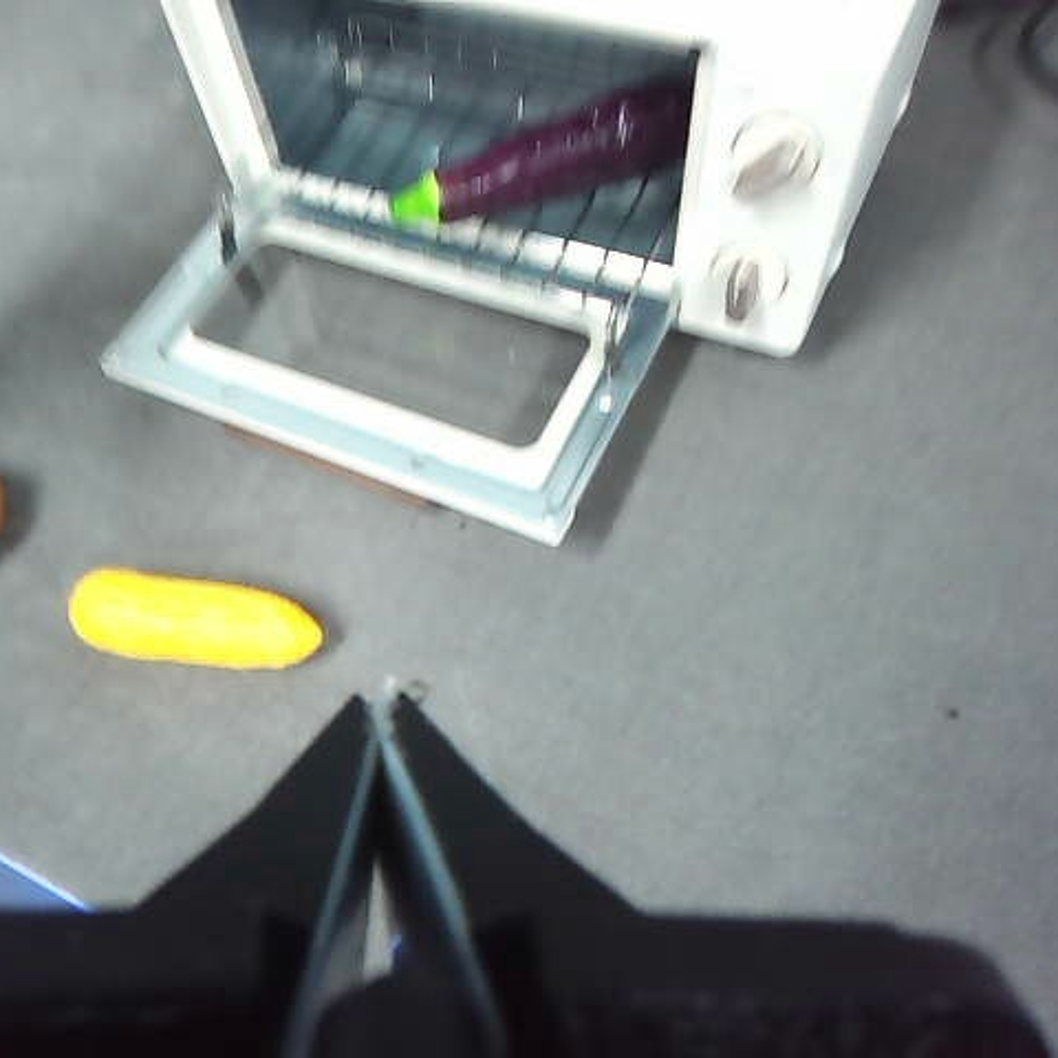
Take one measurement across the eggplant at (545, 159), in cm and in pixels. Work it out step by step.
True size ≈ 3.5 cm
Opposite edges: (534, 126), (557, 195)
Apparent size = √((557 − 534)² + (195 − 126)²) = 73 px
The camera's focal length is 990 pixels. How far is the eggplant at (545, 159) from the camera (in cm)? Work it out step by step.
Depth = focal length × true size / apparent size = 990 × 3.5 / 73 = 47.5 cm
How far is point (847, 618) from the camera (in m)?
0.485
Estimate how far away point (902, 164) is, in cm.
61.3
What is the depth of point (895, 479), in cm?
51.6
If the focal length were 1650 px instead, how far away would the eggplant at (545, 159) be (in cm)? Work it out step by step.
Depth = focal length × true size / apparent size = 1650 × 3.5 / 73 = 79.1 cm
